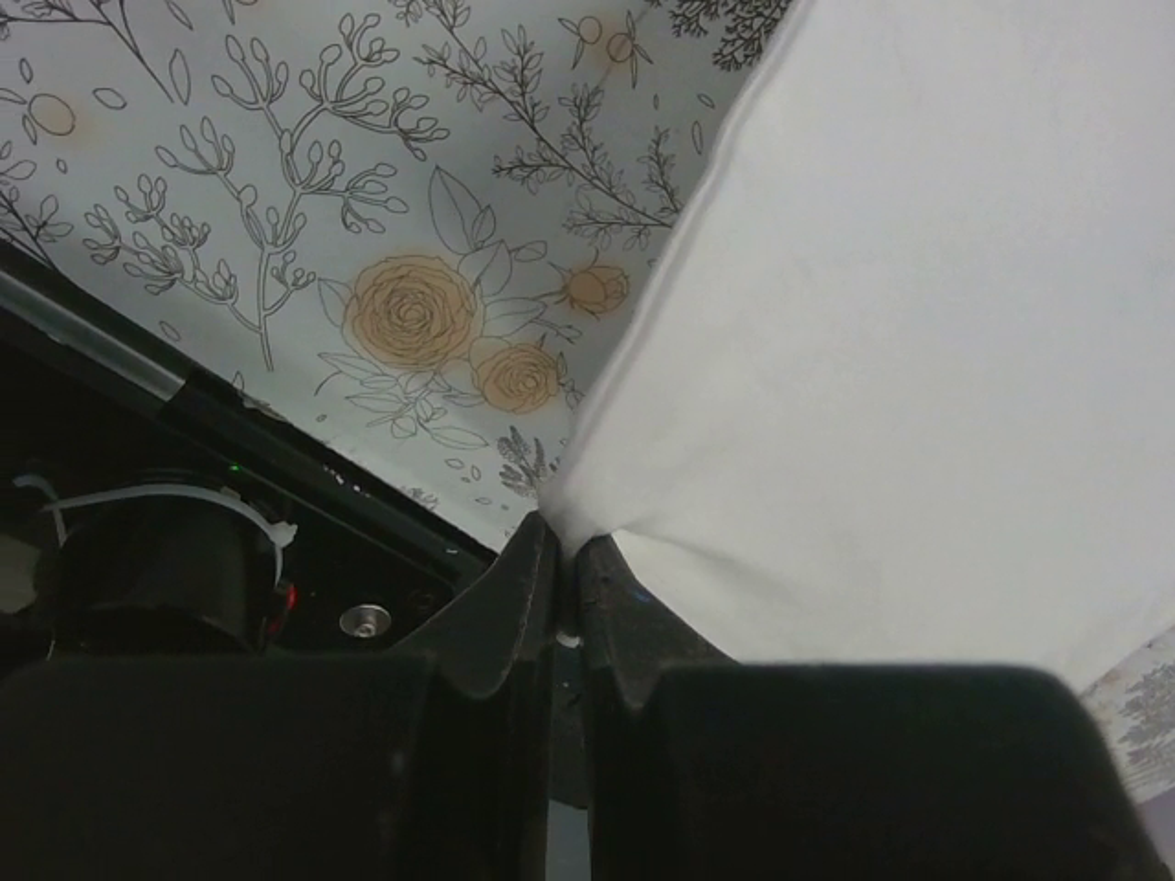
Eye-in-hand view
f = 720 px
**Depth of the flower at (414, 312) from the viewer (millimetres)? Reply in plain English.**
Seen from the camera, the flower at (414, 312) lies at a depth of 216 millimetres.

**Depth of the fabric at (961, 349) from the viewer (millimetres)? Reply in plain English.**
Seen from the camera, the fabric at (961, 349) lies at a depth of 274 millimetres.

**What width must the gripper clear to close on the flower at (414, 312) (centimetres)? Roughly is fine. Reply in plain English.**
The flower at (414, 312) is roughly 4 centimetres across.

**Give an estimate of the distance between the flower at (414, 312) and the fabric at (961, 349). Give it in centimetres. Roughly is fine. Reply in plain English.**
The fabric at (961, 349) lies at a distance from the flower at (414, 312) of about 21 centimetres.

